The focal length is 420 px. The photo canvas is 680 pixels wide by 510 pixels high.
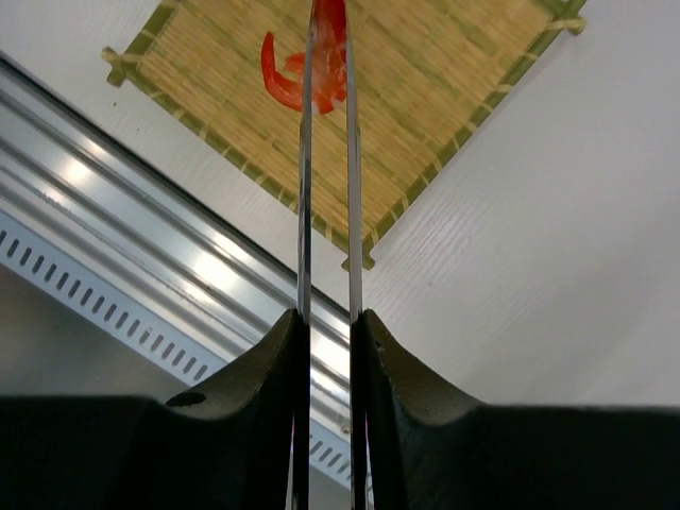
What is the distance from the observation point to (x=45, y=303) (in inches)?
13.27

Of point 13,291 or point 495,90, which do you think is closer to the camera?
point 495,90

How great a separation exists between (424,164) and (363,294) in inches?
4.29

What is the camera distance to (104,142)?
304 millimetres

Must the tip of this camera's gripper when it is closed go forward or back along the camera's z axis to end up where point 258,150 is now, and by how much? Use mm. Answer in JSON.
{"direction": "forward", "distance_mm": 144}

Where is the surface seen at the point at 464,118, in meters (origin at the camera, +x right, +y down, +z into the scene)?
(0.085, -0.095, 0.282)

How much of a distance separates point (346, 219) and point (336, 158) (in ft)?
0.14

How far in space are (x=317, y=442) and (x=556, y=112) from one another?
324mm

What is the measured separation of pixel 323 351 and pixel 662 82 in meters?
0.31

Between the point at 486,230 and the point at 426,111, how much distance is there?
0.10 metres

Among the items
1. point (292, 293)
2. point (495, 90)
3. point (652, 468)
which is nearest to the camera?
point (652, 468)

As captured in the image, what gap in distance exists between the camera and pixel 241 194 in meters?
0.31

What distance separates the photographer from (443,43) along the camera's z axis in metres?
0.27

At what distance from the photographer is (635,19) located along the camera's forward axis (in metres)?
0.27

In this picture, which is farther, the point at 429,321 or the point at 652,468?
the point at 429,321

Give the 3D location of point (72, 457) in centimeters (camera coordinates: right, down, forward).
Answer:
(-2.0, 1.5, 3.1)

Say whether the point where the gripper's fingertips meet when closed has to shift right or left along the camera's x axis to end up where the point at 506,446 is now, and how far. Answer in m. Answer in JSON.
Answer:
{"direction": "right", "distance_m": 0.017}

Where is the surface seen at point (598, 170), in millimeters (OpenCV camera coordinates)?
(186, -63, 296)

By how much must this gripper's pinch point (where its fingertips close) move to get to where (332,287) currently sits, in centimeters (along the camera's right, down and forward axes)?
(-0.2, 0.2, 17.8)

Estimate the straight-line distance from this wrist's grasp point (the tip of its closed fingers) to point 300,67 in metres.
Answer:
0.13

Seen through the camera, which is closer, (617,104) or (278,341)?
(278,341)

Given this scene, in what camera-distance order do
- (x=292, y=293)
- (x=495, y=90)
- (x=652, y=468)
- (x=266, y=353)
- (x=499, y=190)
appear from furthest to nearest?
(x=292, y=293)
(x=499, y=190)
(x=495, y=90)
(x=266, y=353)
(x=652, y=468)

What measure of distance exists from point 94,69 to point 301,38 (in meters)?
0.15

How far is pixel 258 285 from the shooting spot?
329 mm

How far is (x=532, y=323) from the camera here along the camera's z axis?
0.33 metres

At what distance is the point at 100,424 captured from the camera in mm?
33

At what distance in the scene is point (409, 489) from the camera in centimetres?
5.9
